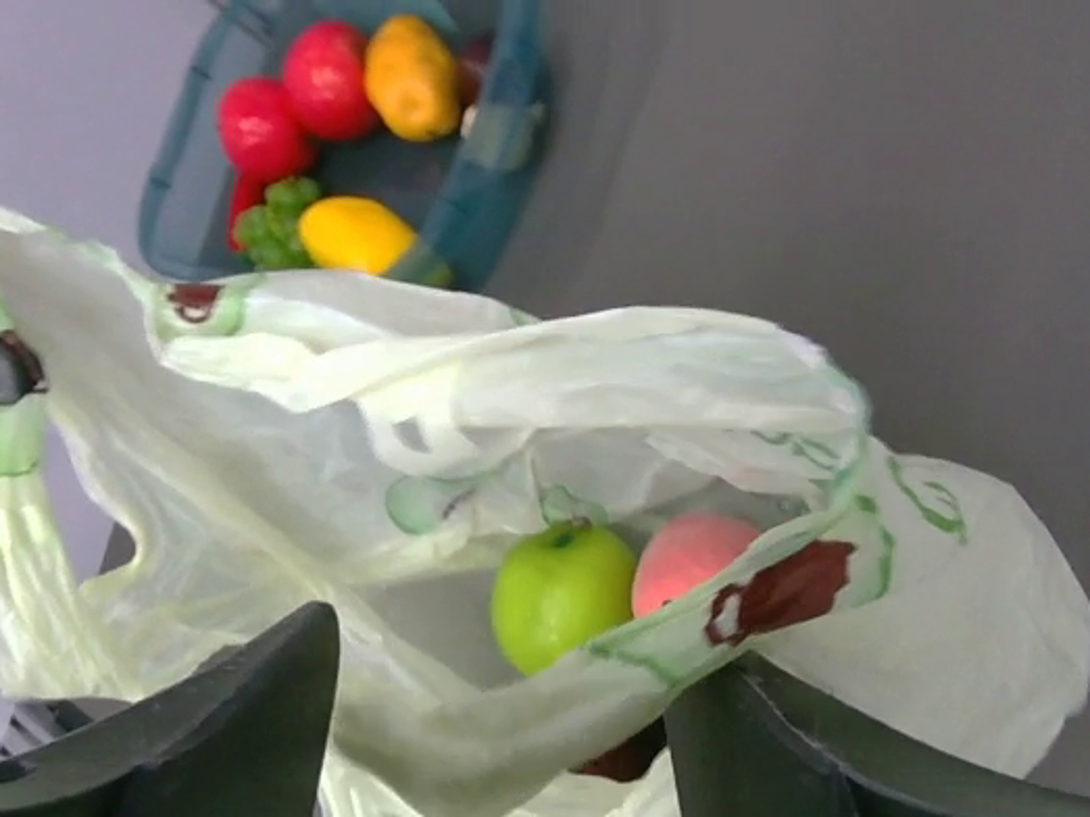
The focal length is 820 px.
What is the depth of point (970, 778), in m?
0.07
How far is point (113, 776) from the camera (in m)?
0.07
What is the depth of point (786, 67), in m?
0.45
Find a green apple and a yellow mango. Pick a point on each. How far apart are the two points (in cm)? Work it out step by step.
Green apple: pixel (565, 578), depth ≈ 38.3 cm
Yellow mango: pixel (413, 73), depth ≈ 55.4 cm
Difference across the image ≈ 34.2 cm
Depth difference = 55.4 − 38.3 = 17.1 cm
Total distance = √(difference across the image² + depth difference²) = √(34.2² + 17.1²) = 38.2 cm
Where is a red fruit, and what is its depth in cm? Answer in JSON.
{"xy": [324, 61], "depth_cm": 59.2}
